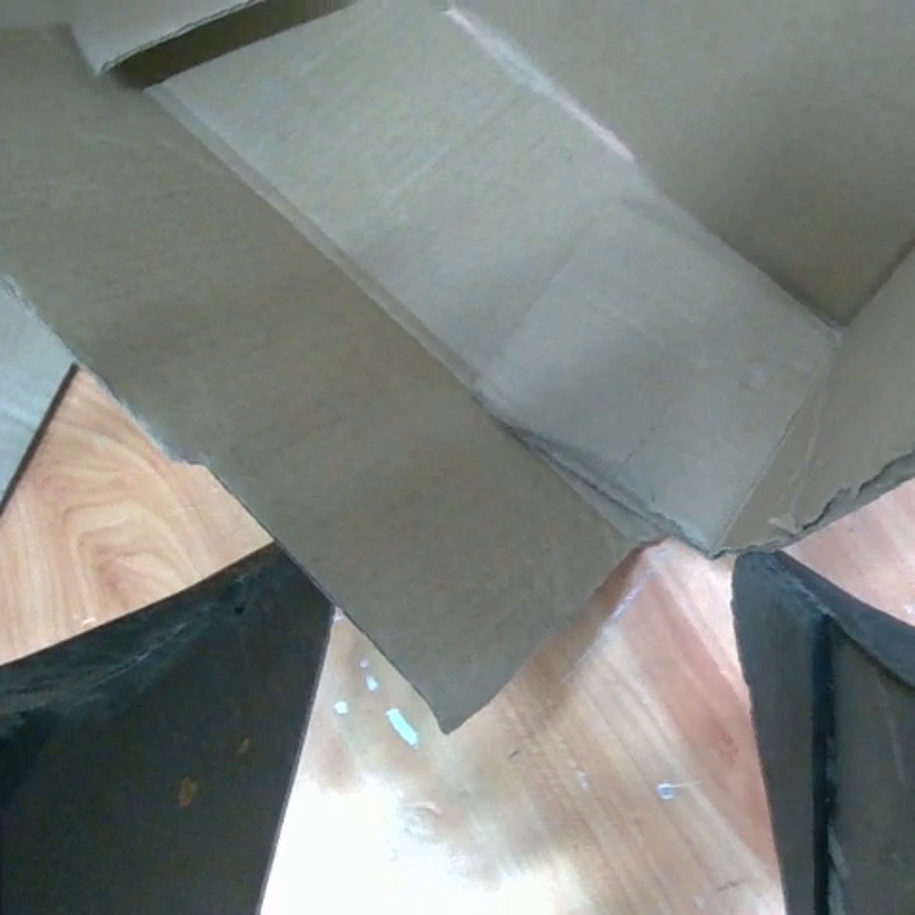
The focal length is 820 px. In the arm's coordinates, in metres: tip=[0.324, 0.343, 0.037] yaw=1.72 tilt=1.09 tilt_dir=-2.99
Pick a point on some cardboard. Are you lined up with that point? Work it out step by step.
Cardboard: at (551, 204)
Where the gripper would land if lowered vertically: (532, 553)
Error right in the picture ≈ 0.003 m
Error up in the picture ≈ 0.076 m
Picture right, in the arm's axes = (cos(yaw), sin(yaw)) = (cos(1.72), sin(1.72)) = (-0.149, 0.989)
Picture up, in the arm's axes = (-sin(yaw), cos(yaw)) = (-0.989, -0.149)
Move = error right × picture right + error up × picture up = 0.003 × (-0.149, 0.989) + 0.076 × (-0.989, -0.149) = (-0.076, -0.008) m
Target = tip + move = (0.324, 0.343) + (-0.076, -0.008) = (0.248, 0.335) m
Length of the move = √((-0.076)² + (-0.008)²) = 0.076 m
Lined up (within 0.02 m)? 0.076 ≥ 0.02, so no
